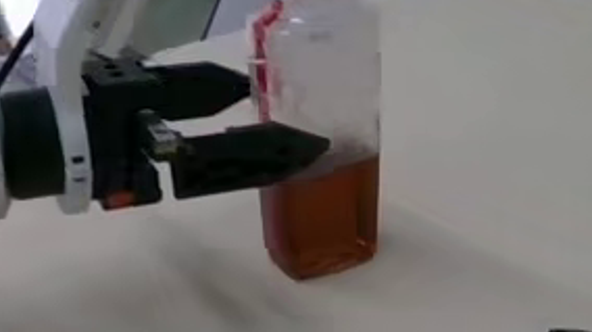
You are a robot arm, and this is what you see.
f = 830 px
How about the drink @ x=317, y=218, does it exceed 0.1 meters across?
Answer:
No.
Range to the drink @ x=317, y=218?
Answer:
0.397 meters.
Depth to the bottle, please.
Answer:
0.345 meters.
